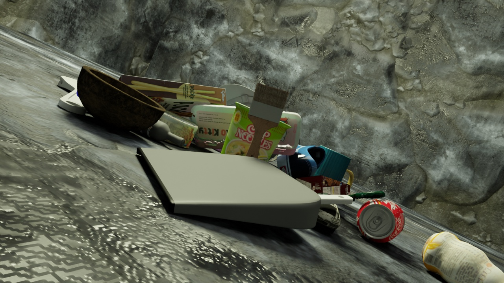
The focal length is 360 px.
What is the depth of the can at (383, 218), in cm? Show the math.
Edges: (356, 220), (404, 220)
True span ~ 7.6 cm
Span in the image = 404 - 356 = 48 px
Depth = focal length * true span / span in the image = 360 * 7.6 / 48 = 57.0 cm
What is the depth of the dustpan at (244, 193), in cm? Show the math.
Edges: (153, 176), (352, 201)
True span ~ 22.4 cm
Span in the image = sqrt((352 - 153)**2 + (201 - 176)**2) = 201 px
Depth = focal length * true span / span in the image = 360 * 22.4 / 201 = 40.1 cm
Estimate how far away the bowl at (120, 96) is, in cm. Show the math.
Edges: (77, 77), (157, 121)
True span ~ 12.6 cm
Span in the image = sqrt((157 - 77)**2 + (121 - 77)**2) = 91 px
Depth = focal length * true span / span in the image = 360 * 12.6 / 91 = 49.8 cm
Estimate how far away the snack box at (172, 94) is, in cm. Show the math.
Edges: (119, 79), (226, 94)
True span ~ 19.9 cm
Span in the image = sqrt((226 - 119)**2 + (94 - 79)**2) = 108 px
Depth = focal length * true span / span in the image = 360 * 19.9 / 108 = 66.3 cm
